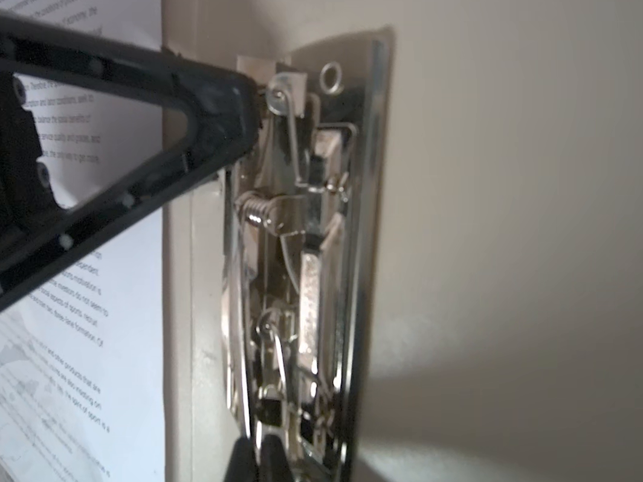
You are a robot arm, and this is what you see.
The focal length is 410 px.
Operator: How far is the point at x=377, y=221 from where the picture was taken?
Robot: Estimated at 8.1cm.
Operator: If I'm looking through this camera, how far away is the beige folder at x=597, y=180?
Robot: The beige folder at x=597, y=180 sits about 5.8cm away.
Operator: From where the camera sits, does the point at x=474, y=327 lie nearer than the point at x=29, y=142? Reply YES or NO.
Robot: YES
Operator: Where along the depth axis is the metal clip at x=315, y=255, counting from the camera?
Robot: It's 8.5cm away.
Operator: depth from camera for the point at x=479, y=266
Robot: The camera is 6.9cm from the point at x=479, y=266.
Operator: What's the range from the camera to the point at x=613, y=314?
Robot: Close to 6.0cm.
